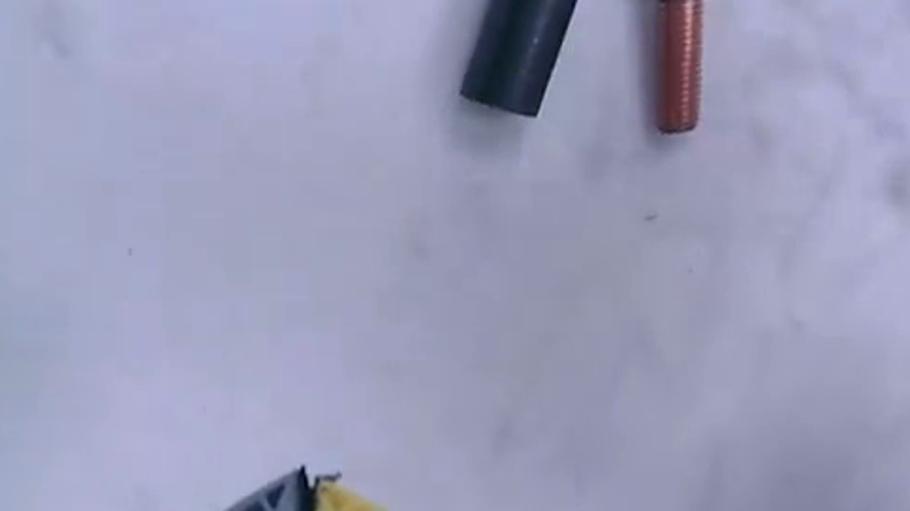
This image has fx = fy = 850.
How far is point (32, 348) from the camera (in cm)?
22.3
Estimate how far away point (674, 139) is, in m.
0.20
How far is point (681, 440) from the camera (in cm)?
21.8
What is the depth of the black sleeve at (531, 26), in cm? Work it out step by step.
Physical span ≈ 1.8 cm
Edge pixels: (485, 11), (564, 37)
Span in the image = √((564 - 485)² + (37 - 11)²) = 83 px
Distance from the camera = focal length · physical span / span in the image = 850 · 1.8 / 83 = 18.4 cm
